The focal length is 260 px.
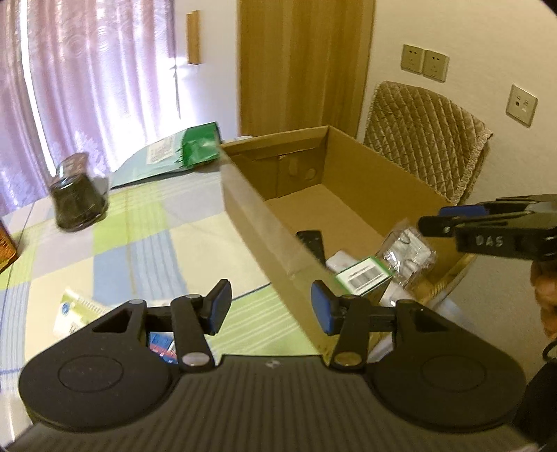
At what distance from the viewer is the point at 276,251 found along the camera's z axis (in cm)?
27.4

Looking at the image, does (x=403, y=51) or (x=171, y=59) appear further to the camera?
(x=171, y=59)

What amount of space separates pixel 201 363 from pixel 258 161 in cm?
37.9

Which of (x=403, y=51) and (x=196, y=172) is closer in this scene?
(x=196, y=172)

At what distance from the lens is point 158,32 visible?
94.0cm

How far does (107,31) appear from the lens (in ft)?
2.649

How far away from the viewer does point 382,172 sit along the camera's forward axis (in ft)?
1.203

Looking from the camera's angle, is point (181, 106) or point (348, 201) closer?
point (348, 201)

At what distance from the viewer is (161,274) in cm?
34.2

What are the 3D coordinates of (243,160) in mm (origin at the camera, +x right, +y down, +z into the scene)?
(-46, -97, 397)

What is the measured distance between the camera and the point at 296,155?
1.448 feet

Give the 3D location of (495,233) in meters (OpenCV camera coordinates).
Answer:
(0.142, 0.007, 0.121)

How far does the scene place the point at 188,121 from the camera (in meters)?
1.239

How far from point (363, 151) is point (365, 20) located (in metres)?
0.641

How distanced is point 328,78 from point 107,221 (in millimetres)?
734

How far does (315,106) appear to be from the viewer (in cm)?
77.1

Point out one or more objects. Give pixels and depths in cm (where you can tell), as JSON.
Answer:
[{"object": "green-labelled pack", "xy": [366, 275], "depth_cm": 20.9}, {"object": "green bag", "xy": [198, 143], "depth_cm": 52.1}, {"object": "box", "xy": [258, 212], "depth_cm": 28.9}, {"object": "crinkled bag", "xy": [407, 254], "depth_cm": 32.1}, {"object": "remote", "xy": [311, 241]}]

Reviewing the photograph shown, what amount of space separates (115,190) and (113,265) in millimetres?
225
